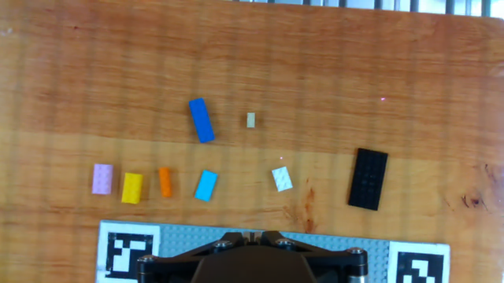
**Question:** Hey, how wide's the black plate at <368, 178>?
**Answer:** 3.3 cm

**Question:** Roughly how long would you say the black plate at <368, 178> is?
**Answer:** 6.4 cm

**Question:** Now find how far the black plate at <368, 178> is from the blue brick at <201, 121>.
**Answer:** 19.4 cm

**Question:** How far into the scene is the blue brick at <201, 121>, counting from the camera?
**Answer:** 39.0 cm

